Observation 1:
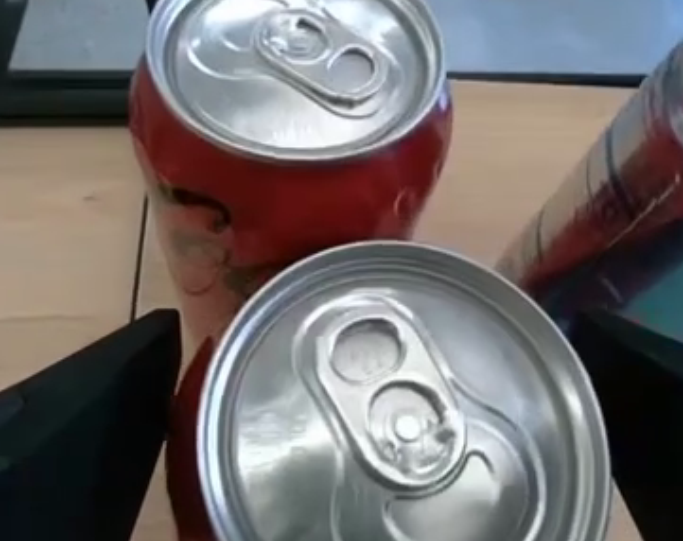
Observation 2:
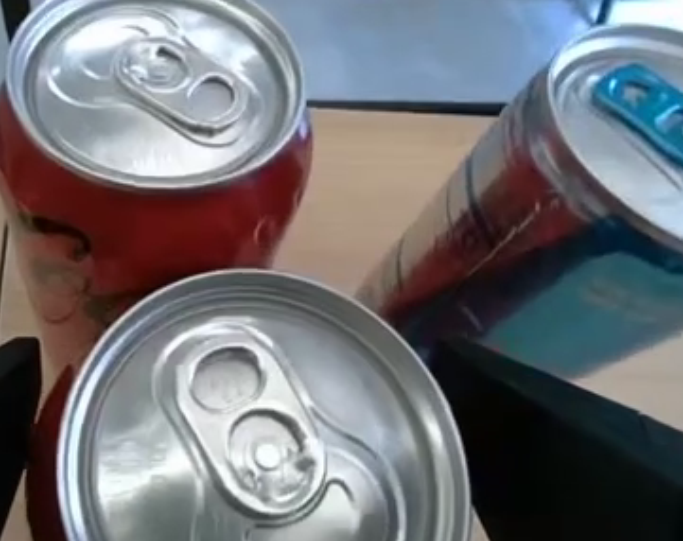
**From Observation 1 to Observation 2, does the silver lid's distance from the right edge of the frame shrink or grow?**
Grow

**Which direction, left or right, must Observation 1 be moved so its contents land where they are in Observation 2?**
Left

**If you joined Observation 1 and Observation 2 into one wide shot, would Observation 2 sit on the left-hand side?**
No

